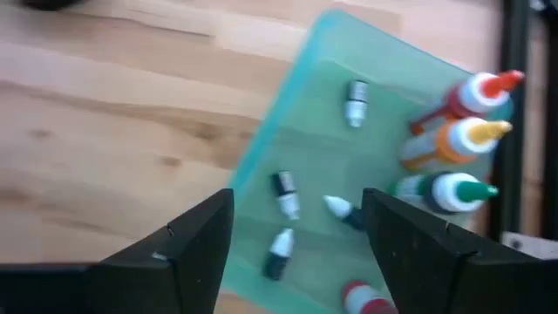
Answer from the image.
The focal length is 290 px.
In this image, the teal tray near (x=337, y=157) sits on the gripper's right.
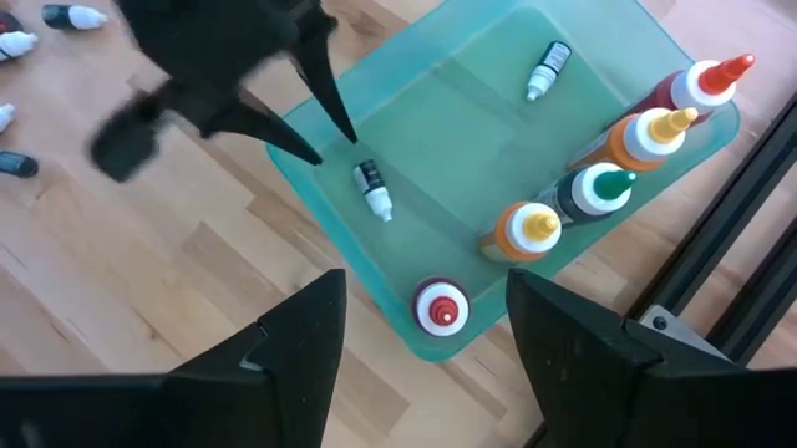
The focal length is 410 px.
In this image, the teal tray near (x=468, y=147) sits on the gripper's right.
